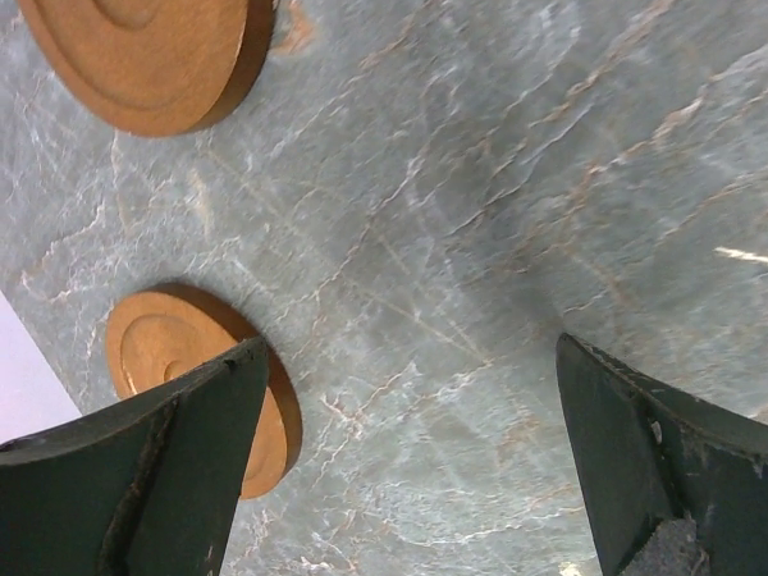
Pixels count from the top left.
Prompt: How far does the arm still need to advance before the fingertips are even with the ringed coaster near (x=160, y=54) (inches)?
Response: Around 3.2 inches

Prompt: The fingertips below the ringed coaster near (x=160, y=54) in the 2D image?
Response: Yes

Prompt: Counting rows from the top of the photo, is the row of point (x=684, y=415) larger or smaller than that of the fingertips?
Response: Larger

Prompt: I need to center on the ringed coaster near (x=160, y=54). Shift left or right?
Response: Left

